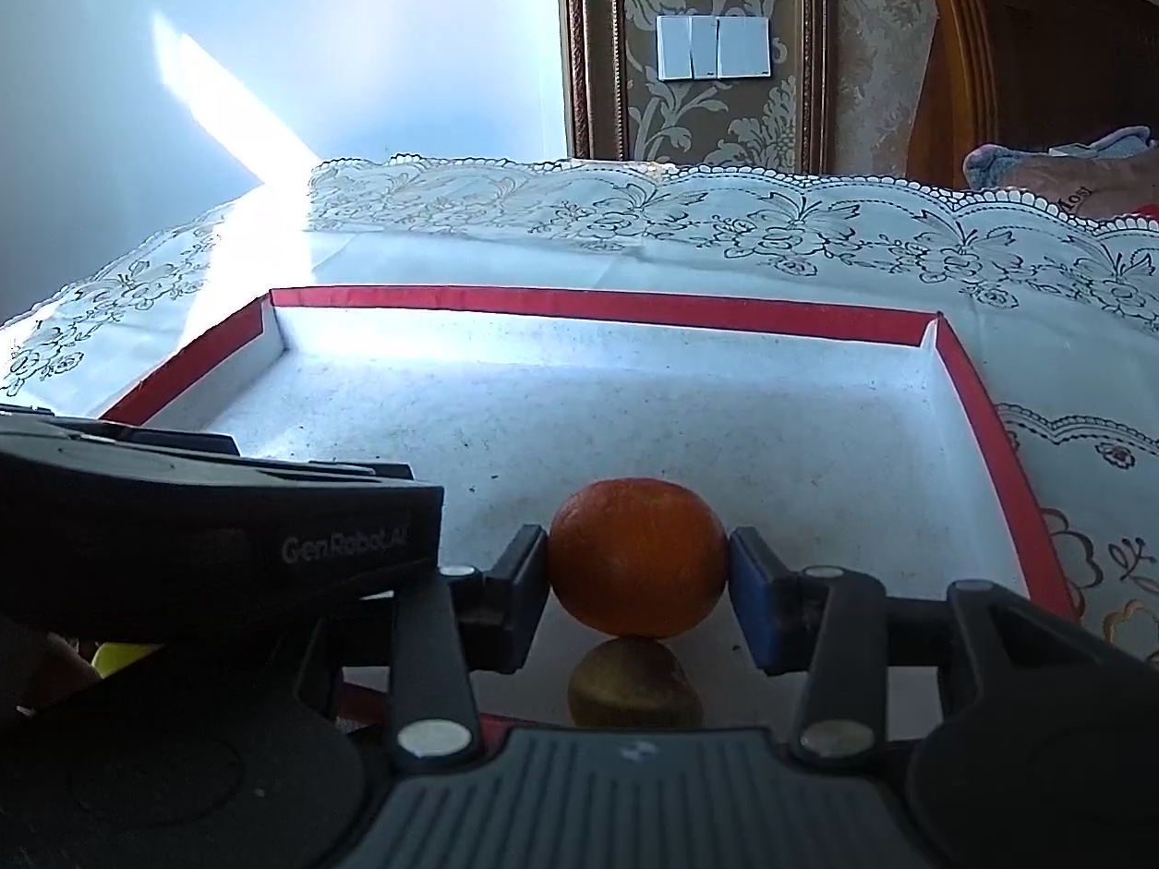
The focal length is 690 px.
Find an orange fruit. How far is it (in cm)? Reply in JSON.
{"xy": [638, 553], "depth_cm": 12.6}
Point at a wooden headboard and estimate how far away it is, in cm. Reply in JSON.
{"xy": [1044, 57], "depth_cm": 103.5}
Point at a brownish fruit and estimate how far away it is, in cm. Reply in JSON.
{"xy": [628, 682], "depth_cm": 12.3}
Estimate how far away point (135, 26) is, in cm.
61.4
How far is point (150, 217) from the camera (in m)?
0.736
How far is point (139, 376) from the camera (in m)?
0.303
